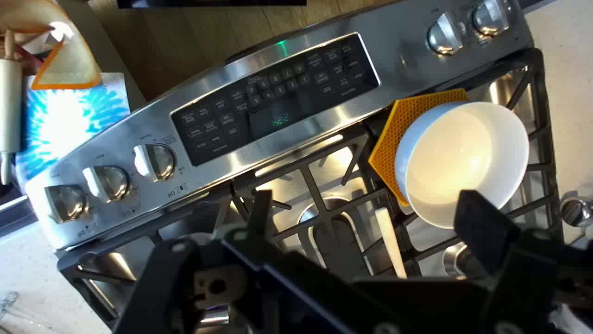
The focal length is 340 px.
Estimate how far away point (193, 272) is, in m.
0.103
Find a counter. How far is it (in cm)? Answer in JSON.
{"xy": [568, 92], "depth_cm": 55.4}
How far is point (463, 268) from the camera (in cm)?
64.4
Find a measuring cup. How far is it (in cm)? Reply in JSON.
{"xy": [576, 211], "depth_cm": 62.9}
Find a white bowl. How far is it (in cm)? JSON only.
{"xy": [463, 157], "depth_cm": 53.8}
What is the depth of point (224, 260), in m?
0.111
